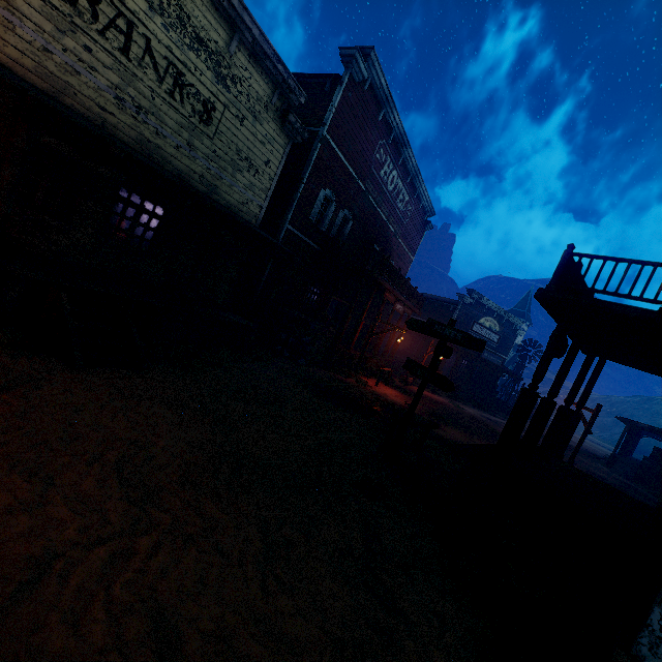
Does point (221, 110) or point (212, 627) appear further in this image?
point (221, 110)

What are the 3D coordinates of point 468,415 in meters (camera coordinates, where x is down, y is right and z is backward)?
(5.01, 8.15, -19.67)

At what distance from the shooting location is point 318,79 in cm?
1375

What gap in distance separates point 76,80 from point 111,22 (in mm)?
1453

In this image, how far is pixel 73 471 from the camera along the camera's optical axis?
340cm

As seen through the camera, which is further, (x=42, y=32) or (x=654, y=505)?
(x=654, y=505)

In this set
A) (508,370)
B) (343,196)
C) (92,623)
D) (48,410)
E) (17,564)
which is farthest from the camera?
(508,370)

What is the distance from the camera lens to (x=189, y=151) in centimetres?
923

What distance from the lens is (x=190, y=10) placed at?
7.99 metres

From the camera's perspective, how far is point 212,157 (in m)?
9.85

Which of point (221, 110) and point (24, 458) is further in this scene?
point (221, 110)

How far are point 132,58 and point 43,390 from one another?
756cm

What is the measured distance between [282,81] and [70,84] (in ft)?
20.0

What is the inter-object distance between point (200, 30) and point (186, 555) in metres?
11.1

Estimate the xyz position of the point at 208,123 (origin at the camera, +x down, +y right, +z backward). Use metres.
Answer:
(-5.87, -3.47, -9.38)

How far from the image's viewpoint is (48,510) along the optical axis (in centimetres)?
289

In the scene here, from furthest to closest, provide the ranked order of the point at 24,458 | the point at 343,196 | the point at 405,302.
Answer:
the point at 405,302, the point at 343,196, the point at 24,458

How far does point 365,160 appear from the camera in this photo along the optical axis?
54.3ft

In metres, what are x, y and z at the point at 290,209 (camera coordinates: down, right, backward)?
(-4.96, -1.67, -13.51)

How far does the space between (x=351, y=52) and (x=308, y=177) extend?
4816 millimetres

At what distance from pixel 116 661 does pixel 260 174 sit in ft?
39.6

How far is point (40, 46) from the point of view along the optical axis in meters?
6.25

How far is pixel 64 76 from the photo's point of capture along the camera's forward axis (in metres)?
6.66
